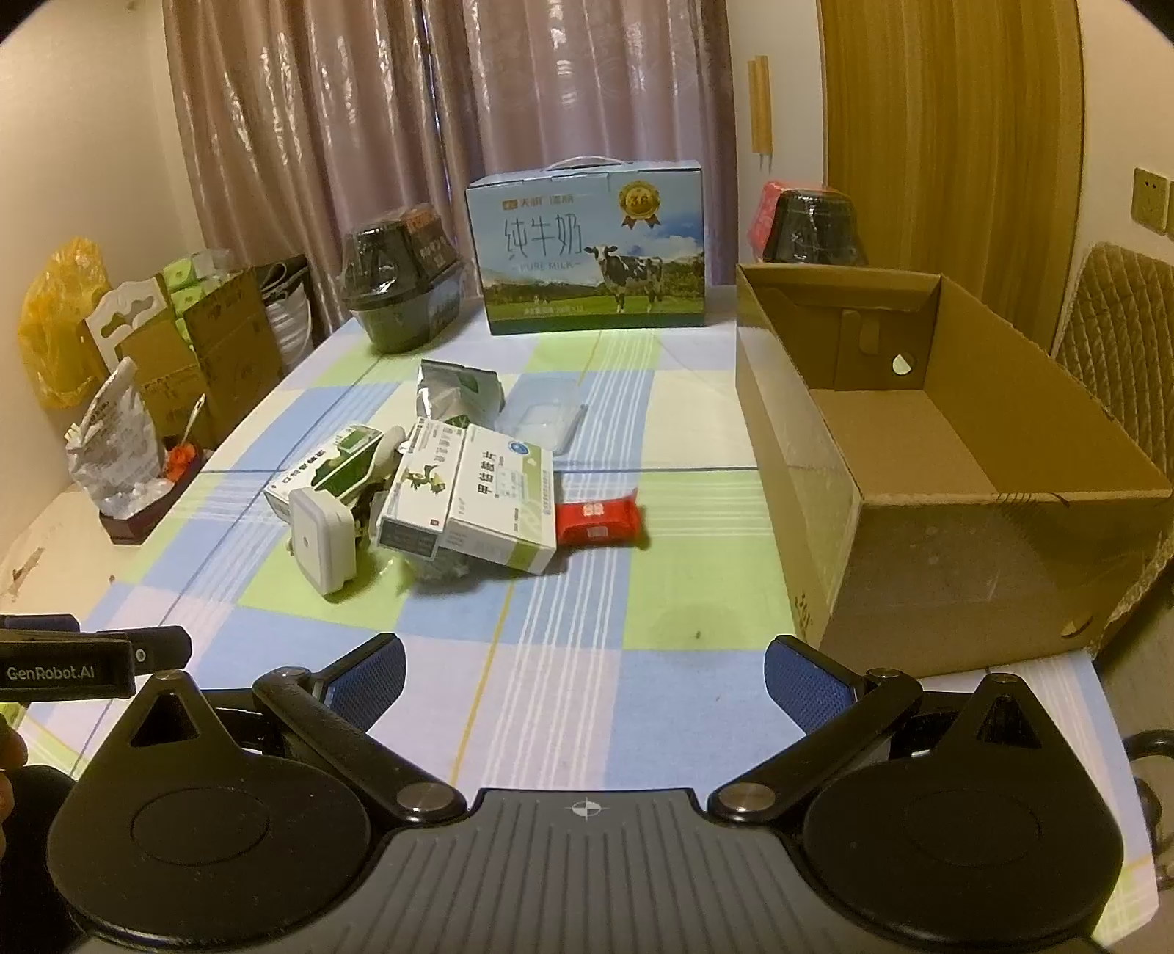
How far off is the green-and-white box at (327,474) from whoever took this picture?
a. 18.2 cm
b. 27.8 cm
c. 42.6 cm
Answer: c. 42.6 cm
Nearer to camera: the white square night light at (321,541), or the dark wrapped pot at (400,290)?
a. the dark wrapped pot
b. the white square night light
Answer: b. the white square night light
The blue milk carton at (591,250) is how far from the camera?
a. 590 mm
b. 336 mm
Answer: a. 590 mm
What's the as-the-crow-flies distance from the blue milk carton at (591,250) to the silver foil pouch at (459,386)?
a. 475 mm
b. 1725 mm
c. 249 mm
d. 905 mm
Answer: c. 249 mm
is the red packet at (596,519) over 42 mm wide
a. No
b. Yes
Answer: a. No
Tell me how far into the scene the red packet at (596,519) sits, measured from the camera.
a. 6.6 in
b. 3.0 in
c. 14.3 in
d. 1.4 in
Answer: c. 14.3 in
